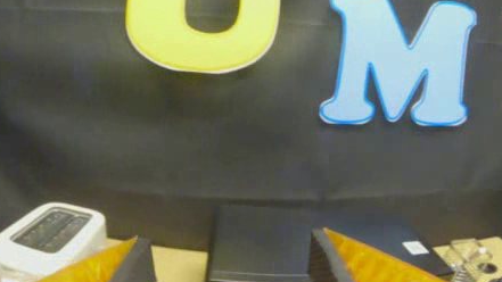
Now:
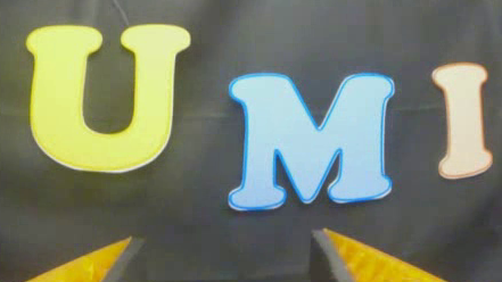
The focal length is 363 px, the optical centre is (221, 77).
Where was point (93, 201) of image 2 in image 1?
[179, 108]
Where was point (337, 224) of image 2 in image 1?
[414, 147]
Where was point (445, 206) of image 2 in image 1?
out of view
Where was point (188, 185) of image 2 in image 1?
[281, 94]
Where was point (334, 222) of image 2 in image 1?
[412, 144]
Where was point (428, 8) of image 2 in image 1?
out of view
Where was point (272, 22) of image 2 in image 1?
out of view
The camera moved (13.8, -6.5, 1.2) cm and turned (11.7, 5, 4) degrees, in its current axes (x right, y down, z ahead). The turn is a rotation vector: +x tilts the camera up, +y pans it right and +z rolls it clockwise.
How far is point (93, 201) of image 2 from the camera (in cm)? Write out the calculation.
In image 1: (179, 108)
Lens distortion: too large to triangulate
Depth by eye ≈ 67.2 cm
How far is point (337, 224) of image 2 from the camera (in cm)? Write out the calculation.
In image 1: (414, 147)
Lens distortion: too large to triangulate
Depth by eye ≈ 69.5 cm
